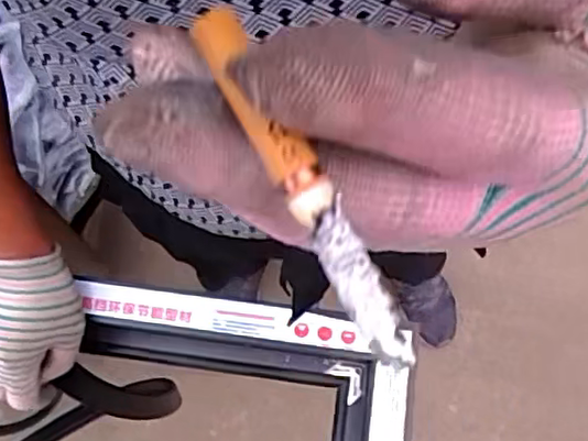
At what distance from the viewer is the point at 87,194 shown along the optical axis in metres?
1.099

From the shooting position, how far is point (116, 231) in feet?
4.257

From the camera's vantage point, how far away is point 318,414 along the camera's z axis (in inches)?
54.27

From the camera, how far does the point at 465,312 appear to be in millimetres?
1415

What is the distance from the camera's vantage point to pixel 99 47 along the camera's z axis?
30.3cm

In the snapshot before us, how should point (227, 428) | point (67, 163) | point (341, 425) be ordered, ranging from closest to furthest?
point (341, 425)
point (67, 163)
point (227, 428)

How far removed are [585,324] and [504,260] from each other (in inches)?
8.22

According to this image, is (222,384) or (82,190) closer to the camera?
(82,190)

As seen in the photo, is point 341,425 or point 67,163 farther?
point 67,163

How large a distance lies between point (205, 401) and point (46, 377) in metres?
0.822

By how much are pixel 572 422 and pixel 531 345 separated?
161 millimetres

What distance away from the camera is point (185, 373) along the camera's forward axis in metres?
1.373

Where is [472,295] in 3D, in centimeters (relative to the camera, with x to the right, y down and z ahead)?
(36.7, 15.3, 141.6)

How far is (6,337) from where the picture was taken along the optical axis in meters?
0.544

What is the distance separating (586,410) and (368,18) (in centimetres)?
129.4

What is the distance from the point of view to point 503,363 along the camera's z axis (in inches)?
54.68

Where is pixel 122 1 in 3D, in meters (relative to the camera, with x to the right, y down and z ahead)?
(-0.069, -0.088, 0.273)

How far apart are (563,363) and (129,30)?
131.7 cm

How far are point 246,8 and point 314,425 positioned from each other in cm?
119.8

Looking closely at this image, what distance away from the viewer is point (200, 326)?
601 millimetres

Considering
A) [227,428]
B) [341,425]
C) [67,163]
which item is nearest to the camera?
[341,425]

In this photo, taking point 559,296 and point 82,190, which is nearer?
point 82,190

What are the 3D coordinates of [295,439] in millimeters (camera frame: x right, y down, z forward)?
(3, 425, 1361)
